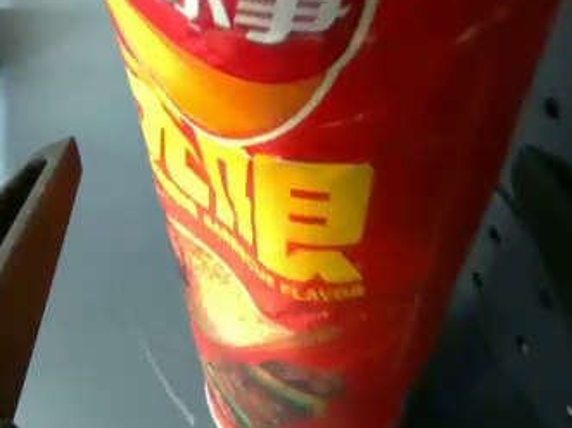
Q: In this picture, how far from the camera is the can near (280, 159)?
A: I'd estimate 76 millimeters.
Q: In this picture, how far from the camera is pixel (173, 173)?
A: I'd estimate 90 millimeters.
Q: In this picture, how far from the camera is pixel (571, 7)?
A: I'd estimate 132 millimeters.
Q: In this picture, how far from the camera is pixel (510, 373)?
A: I'd estimate 199 millimeters.
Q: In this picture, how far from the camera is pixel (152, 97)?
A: I'd estimate 79 millimeters.
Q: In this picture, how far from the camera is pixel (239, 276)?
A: I'd estimate 99 millimeters.
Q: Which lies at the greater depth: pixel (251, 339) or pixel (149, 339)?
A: Pixel (149, 339) is further.
